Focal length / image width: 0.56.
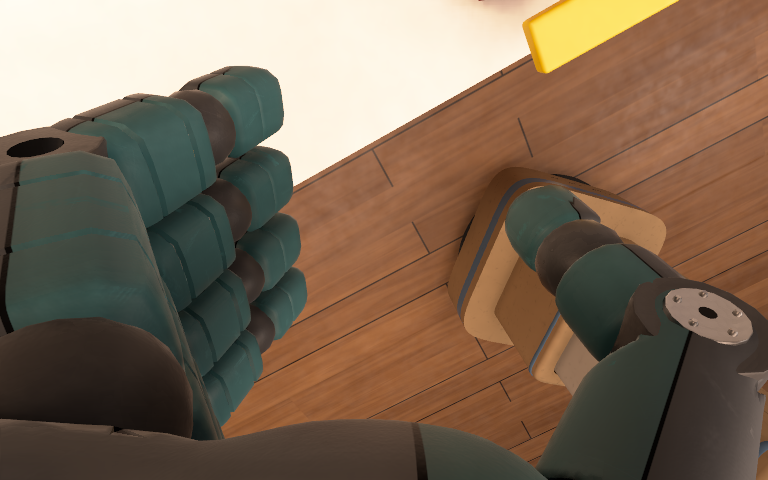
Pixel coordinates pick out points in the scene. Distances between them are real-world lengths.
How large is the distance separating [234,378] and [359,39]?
0.859 ft

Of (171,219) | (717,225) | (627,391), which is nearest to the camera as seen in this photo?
(627,391)

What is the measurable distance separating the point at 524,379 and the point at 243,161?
176.1cm

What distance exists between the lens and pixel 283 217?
17.5 cm

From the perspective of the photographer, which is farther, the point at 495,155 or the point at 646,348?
the point at 495,155

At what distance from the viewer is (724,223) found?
1.51m

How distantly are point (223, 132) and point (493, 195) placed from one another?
3.930 ft

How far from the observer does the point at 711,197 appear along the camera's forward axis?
1.46m

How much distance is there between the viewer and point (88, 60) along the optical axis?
0.31 metres

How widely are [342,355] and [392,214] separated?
0.55 m

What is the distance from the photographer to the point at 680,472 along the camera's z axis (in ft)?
0.24

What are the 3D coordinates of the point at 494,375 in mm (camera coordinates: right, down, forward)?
(422, 517, 1676)

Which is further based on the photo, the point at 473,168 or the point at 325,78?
the point at 473,168

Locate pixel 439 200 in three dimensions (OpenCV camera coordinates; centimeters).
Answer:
(16.8, -12.0, 133.0)

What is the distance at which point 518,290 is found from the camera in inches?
46.69

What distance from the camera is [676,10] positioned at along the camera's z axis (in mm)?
1183

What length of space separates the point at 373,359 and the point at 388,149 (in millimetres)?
754

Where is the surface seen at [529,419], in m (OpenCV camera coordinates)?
(0.600, 0.740, 1.811)

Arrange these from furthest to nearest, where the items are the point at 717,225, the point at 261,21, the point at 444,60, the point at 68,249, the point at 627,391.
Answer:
1. the point at 717,225
2. the point at 444,60
3. the point at 261,21
4. the point at 627,391
5. the point at 68,249

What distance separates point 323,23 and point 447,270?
1.18m

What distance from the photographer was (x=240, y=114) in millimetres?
129

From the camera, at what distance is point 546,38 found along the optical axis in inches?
10.49

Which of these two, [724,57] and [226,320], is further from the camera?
[724,57]
